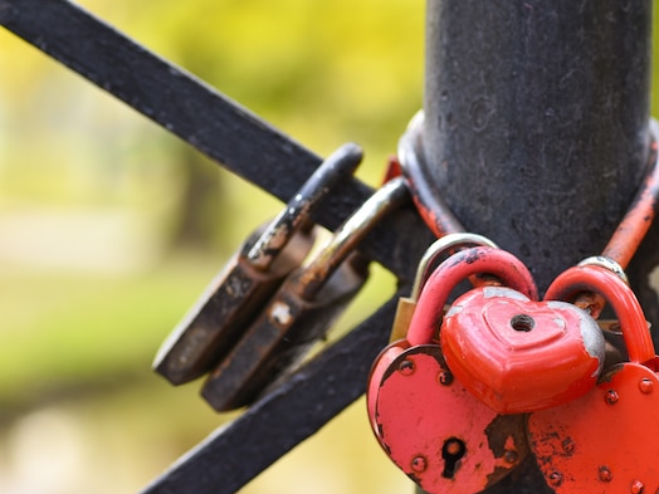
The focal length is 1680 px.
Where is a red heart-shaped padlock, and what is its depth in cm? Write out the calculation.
Location: (508, 336)
Opposite edges: (425, 283), (591, 386)
Span in the image = sqrt((591 - 425)**2 + (386 - 283)**2) = 195 px
Real span ~ 6.0 cm
Depth = focal length * real span / span in the image = 1680 * 6.0 / 195 = 51.7 cm
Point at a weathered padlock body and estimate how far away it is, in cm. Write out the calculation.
Location: (252, 277)
Opposite edges: (169, 380), (357, 146)
Span in the image = sqrt((357 - 169)**2 + (380 - 146)**2) = 300 px
Real span ~ 11.0 cm
Depth = focal length * real span / span in the image = 1680 * 11.0 / 300 = 61.6 cm
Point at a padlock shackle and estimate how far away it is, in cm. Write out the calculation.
Location: (458, 274)
Opposite edges: (408, 329), (517, 258)
Span in the image = sqrt((517 - 408)**2 + (329 - 258)**2) = 130 px
Real span ~ 4.2 cm
Depth = focal length * real span / span in the image = 1680 * 4.2 / 130 = 54.3 cm
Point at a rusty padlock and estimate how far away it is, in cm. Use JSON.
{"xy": [440, 404], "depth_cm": 54.1}
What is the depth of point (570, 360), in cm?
50.9
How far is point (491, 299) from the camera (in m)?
0.53
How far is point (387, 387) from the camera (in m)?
0.54
